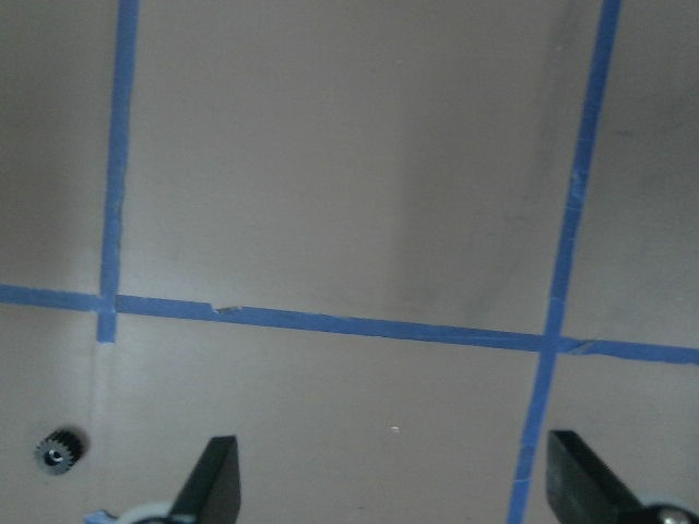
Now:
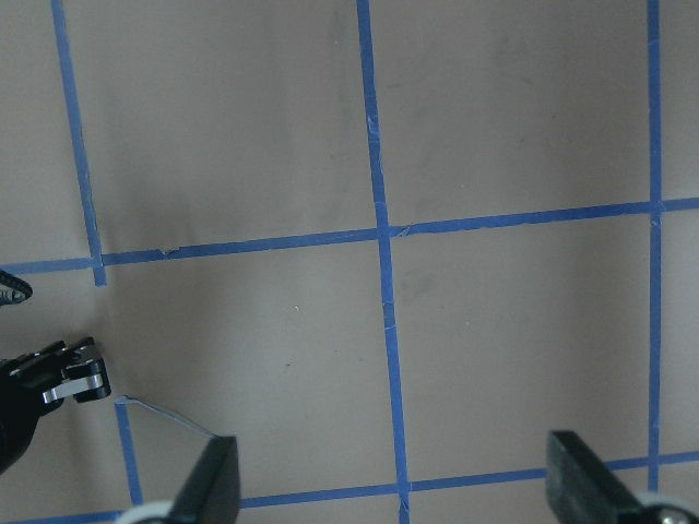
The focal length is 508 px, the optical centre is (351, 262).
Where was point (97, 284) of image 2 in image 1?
[100, 337]
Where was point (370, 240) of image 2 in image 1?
[529, 351]
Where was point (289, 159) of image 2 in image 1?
[442, 210]
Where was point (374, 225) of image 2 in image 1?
[539, 330]
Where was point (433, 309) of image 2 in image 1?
hidden
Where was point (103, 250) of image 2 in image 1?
[121, 289]
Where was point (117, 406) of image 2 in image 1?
[88, 522]
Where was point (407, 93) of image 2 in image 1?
[640, 149]
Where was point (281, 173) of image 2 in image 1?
[424, 226]
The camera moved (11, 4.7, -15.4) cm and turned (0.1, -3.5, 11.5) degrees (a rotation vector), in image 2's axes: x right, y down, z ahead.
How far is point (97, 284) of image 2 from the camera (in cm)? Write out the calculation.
Same point in image 1: (100, 337)
Lens distortion: small
Without the rotation = (100, 337) rotated by (-0.1, 3.5, -11.5) degrees = (157, 380)
Disparity in y = 380 - 284 = 96 px
Pixels from centre = 380 - 262 = 118 px
Depth = (focal length × move down - pixels from centre × move ahead) / disparity = (508 × 4.7 - 118 × (-15.4)) / 96 = (2387.6 - (-1817.2)) / 96 = 4204.8 / 96 = 43.8 cm
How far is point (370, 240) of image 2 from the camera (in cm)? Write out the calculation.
Same point in image 1: (529, 351)
Lens distortion: small
Without the rotation = (529, 351) rotated by (-0.1, 3.5, -11.5) degrees = (579, 313)
Disparity in x = 579 - 370 = 209 px
Pixels from centre = 579 - 351 = 228 px
Depth = (focal length × move right - pixels from centre × move ahead) / disparity = (508 × 11 - 228 × (-15.4)) / 209 = (5588 - (-3511.2)) / 209 = 9099.2 / 209 = 43.5 cm
